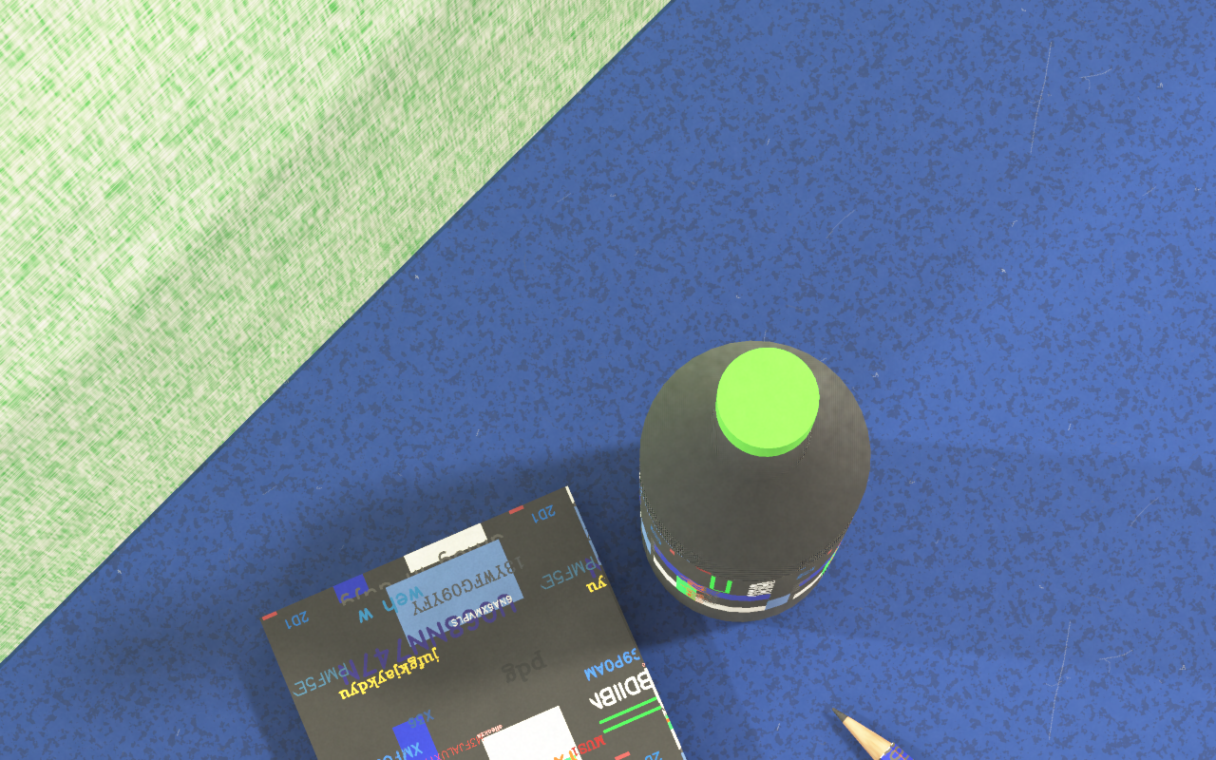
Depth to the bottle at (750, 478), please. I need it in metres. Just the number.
0.99

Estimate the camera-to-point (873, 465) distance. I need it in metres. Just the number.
1.24

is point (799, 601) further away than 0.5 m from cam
Yes

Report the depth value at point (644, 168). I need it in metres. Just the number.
1.26

